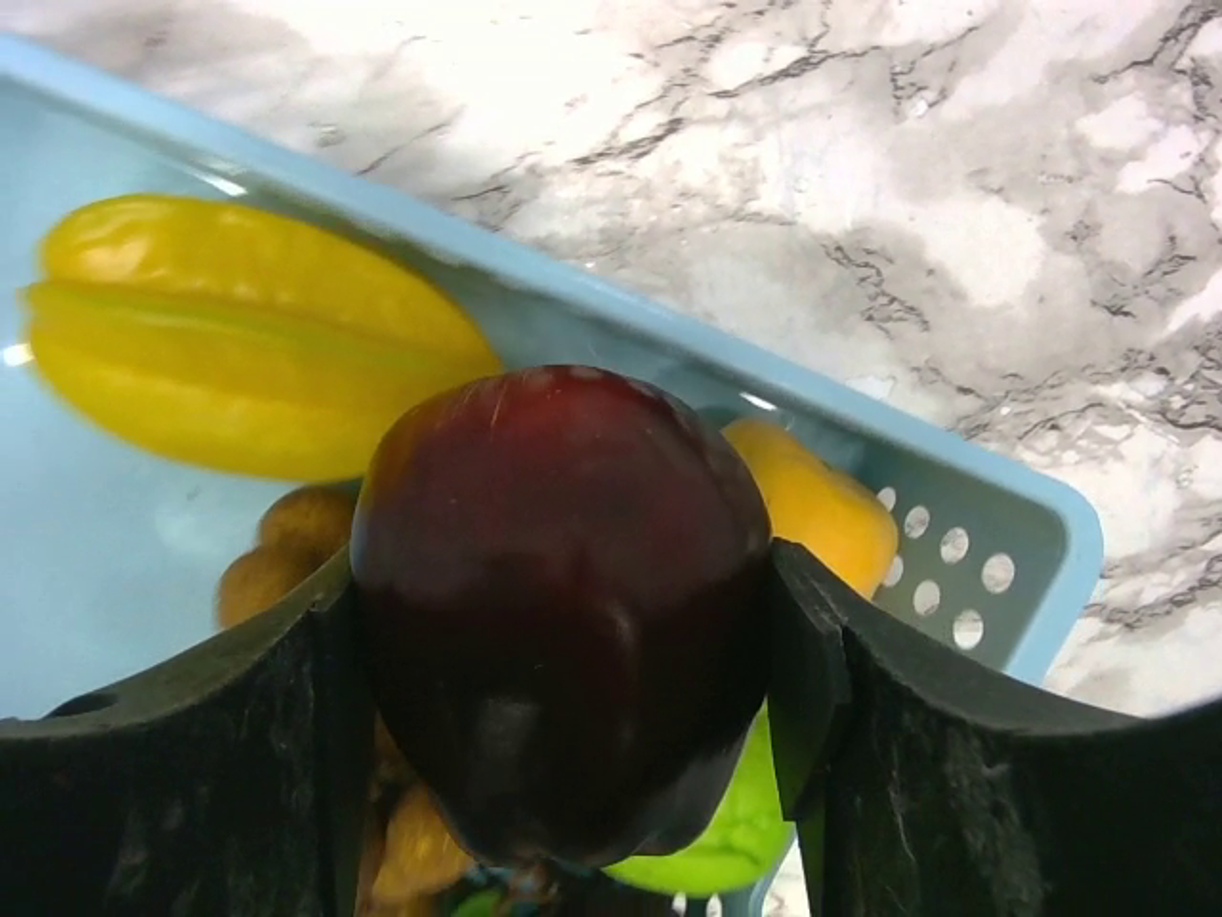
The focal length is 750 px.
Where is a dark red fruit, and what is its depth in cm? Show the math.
Location: (554, 593)
Endpoints: (561, 365), (561, 858)
Size in pixels = 858 - 365 = 493 px
Actual size ≈ 7.4 cm
Depth = focal length * actual size / size in pixels = 750 * 7.4 / 493 = 11.3 cm
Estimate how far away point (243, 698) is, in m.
0.08
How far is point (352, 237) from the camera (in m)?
0.16
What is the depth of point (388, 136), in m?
0.19
